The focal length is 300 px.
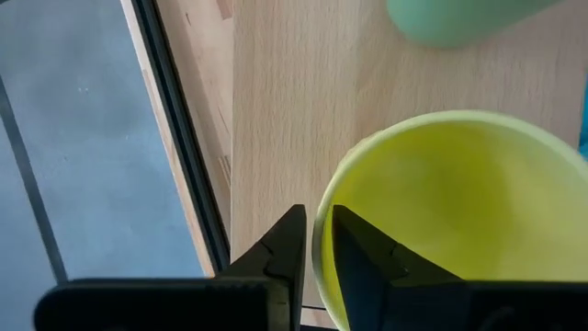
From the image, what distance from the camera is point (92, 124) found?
1.355 metres

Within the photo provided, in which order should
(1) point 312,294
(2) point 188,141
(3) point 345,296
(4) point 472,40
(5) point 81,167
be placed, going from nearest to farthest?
(3) point 345,296 → (4) point 472,40 → (1) point 312,294 → (2) point 188,141 → (5) point 81,167

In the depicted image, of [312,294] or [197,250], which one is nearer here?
[312,294]

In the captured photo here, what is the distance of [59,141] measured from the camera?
4.560ft

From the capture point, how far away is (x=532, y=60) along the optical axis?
6.17 inches

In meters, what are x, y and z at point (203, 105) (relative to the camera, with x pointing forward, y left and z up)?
(0.355, 0.111, 0.075)

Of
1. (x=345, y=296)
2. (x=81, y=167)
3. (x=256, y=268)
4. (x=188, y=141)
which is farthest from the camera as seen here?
(x=81, y=167)

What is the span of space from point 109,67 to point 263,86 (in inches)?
56.79

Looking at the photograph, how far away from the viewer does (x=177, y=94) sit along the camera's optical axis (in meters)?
0.350

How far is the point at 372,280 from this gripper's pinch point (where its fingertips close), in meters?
0.043

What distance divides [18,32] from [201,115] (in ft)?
5.354

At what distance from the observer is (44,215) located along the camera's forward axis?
144.5 cm

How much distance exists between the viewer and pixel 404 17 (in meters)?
0.147

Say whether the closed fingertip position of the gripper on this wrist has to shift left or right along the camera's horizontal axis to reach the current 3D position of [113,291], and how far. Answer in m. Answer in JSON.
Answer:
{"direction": "left", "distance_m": 0.031}

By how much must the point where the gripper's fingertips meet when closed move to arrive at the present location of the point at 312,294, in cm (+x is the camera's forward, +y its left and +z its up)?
(8.0, 0.0, -6.1)

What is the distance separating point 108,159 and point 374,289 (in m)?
1.570

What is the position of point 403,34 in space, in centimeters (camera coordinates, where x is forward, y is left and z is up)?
(16.5, -6.0, 7.5)

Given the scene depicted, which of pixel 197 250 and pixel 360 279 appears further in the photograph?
pixel 197 250

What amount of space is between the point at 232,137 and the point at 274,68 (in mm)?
51

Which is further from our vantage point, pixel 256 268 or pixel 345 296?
pixel 345 296

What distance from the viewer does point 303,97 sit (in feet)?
0.588

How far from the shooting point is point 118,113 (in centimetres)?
133.0

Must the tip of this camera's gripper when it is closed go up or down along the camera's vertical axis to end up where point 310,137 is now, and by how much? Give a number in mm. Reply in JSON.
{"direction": "up", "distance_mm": 38}

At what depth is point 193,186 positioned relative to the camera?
0.350 meters

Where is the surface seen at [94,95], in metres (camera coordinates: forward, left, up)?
(1.337, 0.916, 0.331)

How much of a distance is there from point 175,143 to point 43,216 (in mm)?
1574

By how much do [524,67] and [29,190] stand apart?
1929 mm
